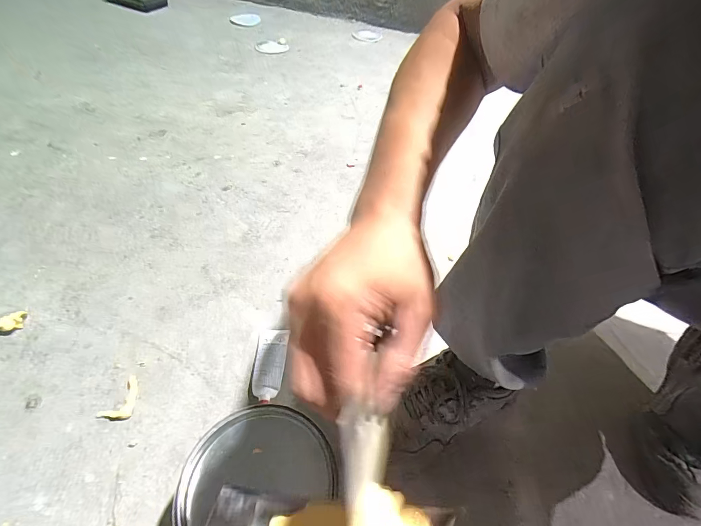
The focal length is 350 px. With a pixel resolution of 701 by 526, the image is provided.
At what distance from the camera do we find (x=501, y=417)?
0.486 meters

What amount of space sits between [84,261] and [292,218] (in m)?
0.353

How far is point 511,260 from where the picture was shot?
0.799ft

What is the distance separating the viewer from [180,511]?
1.054 feet

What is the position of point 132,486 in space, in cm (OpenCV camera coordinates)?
(-25.4, 26.0, 40.4)

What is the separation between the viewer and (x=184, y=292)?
56.3cm

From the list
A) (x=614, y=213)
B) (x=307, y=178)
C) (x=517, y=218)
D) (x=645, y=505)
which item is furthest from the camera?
(x=307, y=178)

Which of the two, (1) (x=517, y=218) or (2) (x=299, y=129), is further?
(2) (x=299, y=129)

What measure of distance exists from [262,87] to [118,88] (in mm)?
361

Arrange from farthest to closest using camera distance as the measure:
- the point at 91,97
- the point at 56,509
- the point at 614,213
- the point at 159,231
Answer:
the point at 91,97, the point at 159,231, the point at 56,509, the point at 614,213

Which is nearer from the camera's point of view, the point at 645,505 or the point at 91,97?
the point at 645,505

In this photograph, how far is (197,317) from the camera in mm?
536

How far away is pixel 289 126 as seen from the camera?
873 mm

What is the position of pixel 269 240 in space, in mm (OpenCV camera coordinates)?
(-148, -40, 638)

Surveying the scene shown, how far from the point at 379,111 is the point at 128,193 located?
672 mm

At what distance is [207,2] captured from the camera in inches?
47.26

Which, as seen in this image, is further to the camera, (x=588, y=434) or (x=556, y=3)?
(x=588, y=434)

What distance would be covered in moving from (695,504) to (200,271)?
728 mm

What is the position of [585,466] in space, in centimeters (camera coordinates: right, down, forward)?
(30.4, 26.2, 44.9)

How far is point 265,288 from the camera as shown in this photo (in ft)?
1.900

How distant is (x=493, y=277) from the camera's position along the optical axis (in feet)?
0.842

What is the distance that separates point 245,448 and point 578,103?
0.395m

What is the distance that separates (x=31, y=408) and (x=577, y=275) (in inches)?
24.51
